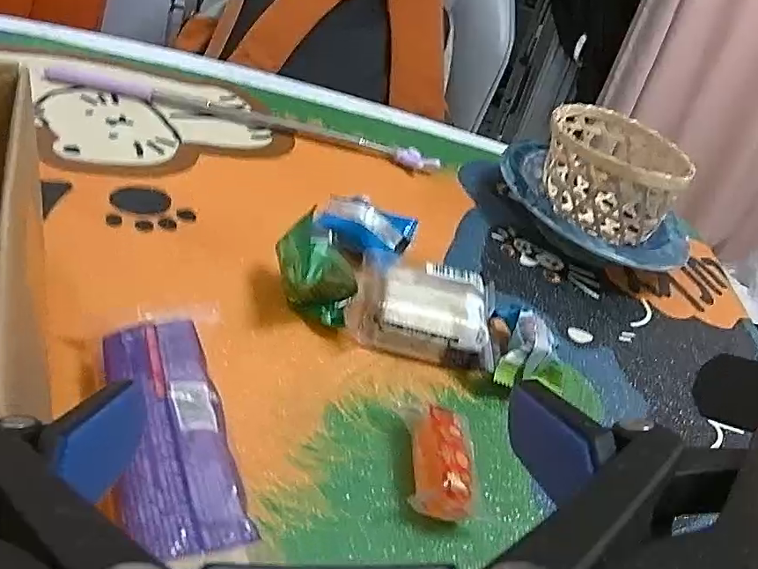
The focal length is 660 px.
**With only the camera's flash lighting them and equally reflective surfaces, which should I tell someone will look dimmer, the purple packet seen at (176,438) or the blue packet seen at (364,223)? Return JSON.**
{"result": "the blue packet"}

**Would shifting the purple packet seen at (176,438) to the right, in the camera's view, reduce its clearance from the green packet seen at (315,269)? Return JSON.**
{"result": "yes"}

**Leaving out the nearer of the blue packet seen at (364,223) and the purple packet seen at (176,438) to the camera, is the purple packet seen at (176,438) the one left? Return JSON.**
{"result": "no"}

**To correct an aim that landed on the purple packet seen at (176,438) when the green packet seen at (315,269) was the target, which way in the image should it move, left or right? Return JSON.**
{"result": "right"}

